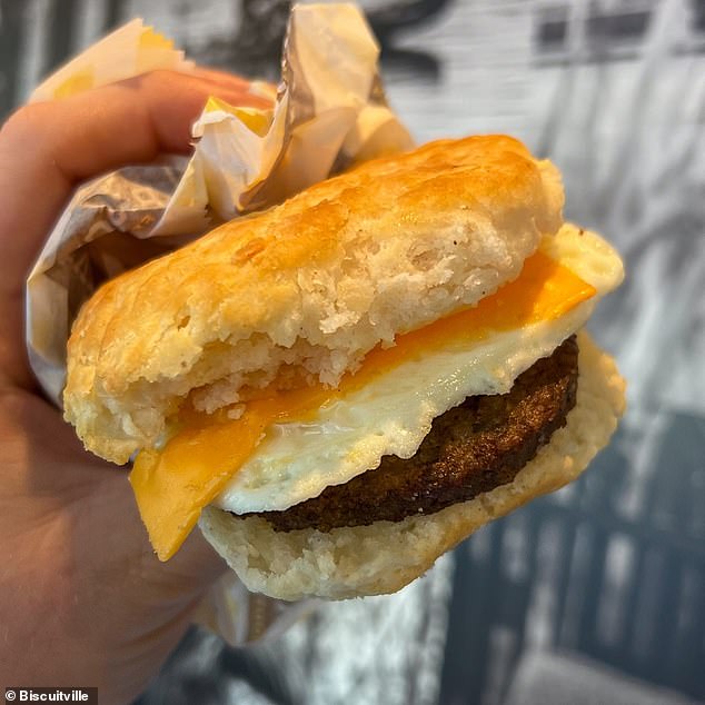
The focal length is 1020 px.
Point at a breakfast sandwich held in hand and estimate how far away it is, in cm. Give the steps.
Location: (354, 367)
Edge pixels: (105, 456), (621, 274)
Apparent size = √((621 - 105)² + (456 - 274)²) = 547 px
Physical size ≈ 9.6 cm
Depth = focal length · physical size / apparent size = 1020 · 9.6 / 547 = 17.9 cm
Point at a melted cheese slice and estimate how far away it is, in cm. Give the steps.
Location: (240, 438)
Edge pixels: (137, 498), (571, 271)
Apparent size = √((571 - 137)² + (498 - 271)²) = 490 px
Physical size ≈ 8.6 cm
Depth = focal length · physical size / apparent size = 1020 · 8.6 / 490 = 17.9 cm
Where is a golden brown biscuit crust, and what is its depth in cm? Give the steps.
Location: (305, 286)
Edge pixels: (65, 396), (555, 172)
Apparent size = √((555 - 65)² + (396 - 172)²) = 539 px
Physical size ≈ 9.1 cm
Depth = focal length · physical size / apparent size = 1020 · 9.1 / 539 = 17.2 cm
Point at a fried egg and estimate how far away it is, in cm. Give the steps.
Location: (374, 398)
Edge pixels: (144, 518), (621, 265)
Apparent size = √((621 - 144)² + (518 - 265)²) = 540 px
Physical size ≈ 9.5 cm
Depth = focal length · physical size / apparent size = 1020 · 9.5 / 540 = 17.9 cm
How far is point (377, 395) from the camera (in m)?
0.18
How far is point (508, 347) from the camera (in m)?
0.18
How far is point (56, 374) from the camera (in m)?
0.24
